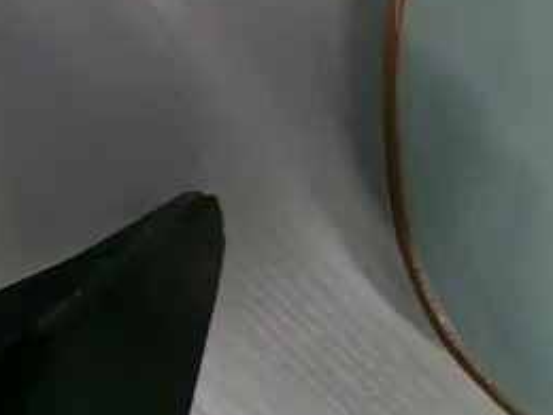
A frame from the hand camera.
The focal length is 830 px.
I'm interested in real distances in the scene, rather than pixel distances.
Operator: Please determine how far apart the spot at pixel [454, 73] and the spot at pixel [226, 379] are.
Robot: 2.9 in
Operator: What is the depth value of the spot at pixel [226, 379]?
Robot: 6.7 in
Operator: Depth of the spot at pixel [230, 39] from the viewer?
Robot: 5.9 in
Operator: What depth would a depth sensor at the camera report for the spot at pixel [394, 7]?
Robot: 6.0 in
Operator: So how far away from us is the spot at pixel [496, 109] in this picture?
Robot: 6.4 in
Operator: Quick one: depth of the spot at pixel [264, 35]?
Robot: 6.0 in
Operator: Calculate the distance from the spot at pixel [73, 79] to the spot at pixel [264, 35].
Robot: 1.3 in
